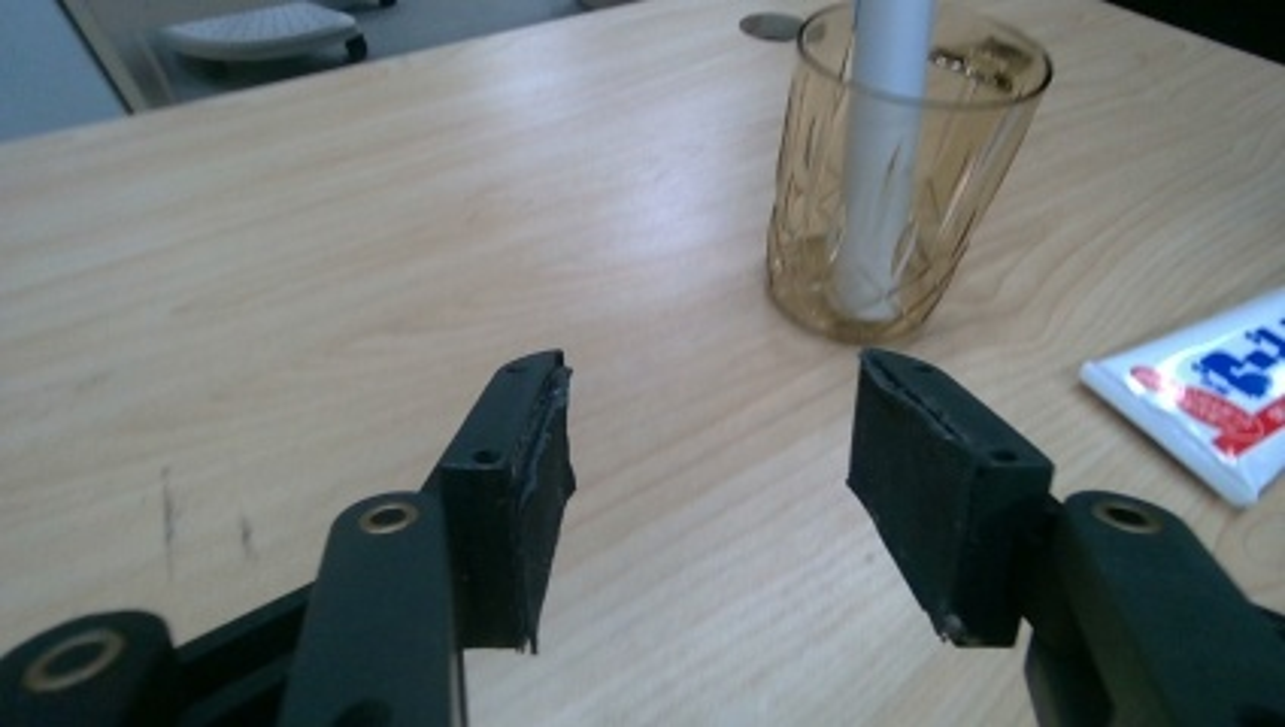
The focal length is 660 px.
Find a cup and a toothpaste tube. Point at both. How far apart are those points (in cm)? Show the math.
Cup: at (871, 228), depth ≈ 22.2 cm
Toothpaste tube: at (1192, 386), depth ≈ 22.2 cm
Difference across the image ≈ 12.2 cm
Depth difference = 22.2 - 22.2 = 0.0 cm
Total distance = √(difference across the image² + depth difference²) = √(12.2² + 0.0²) = 12.2 cm
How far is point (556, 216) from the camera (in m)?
0.306
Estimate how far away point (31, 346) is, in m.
0.249
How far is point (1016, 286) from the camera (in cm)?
27.9
